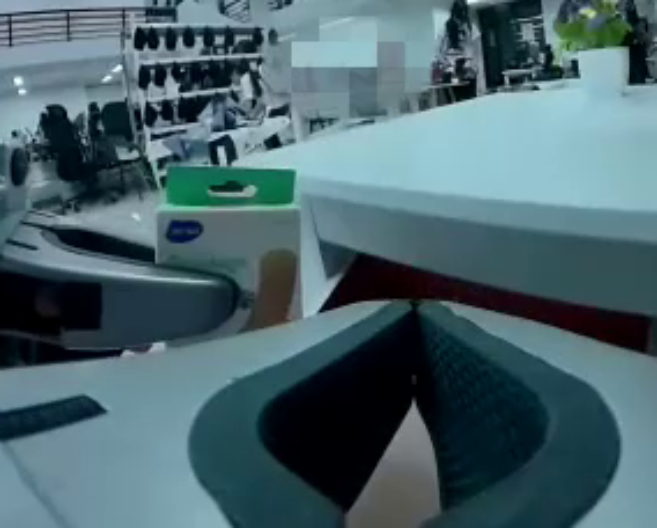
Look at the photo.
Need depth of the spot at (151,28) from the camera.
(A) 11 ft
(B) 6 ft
(A) 11 ft
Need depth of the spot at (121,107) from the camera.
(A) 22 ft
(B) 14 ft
(B) 14 ft
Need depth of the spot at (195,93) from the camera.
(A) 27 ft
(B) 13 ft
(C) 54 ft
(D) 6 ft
(B) 13 ft
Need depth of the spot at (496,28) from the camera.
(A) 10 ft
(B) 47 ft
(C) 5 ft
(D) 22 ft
(A) 10 ft
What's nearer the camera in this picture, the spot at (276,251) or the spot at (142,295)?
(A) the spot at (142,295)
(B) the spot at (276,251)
(A) the spot at (142,295)
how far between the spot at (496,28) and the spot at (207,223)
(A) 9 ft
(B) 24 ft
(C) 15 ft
(C) 15 ft
